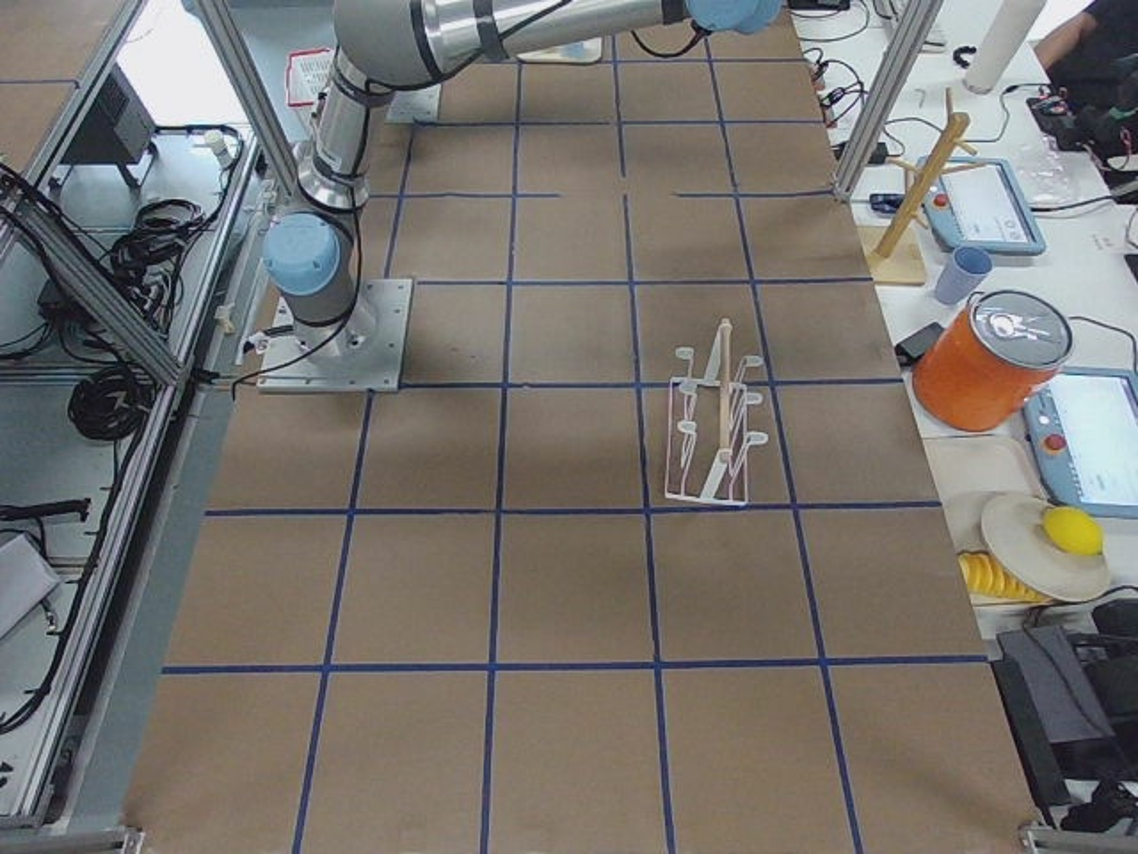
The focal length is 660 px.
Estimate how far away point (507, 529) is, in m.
1.05
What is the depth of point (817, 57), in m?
1.74
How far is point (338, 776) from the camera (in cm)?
87.8
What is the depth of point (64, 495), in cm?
178.6
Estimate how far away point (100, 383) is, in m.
1.94
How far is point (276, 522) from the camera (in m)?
1.05
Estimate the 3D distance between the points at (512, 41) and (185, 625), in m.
0.92
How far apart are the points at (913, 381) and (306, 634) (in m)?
1.14
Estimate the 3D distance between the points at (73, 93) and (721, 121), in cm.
153.9
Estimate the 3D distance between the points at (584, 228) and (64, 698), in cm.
162.2
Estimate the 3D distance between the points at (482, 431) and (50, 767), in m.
1.33
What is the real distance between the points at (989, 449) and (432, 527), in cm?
99.9
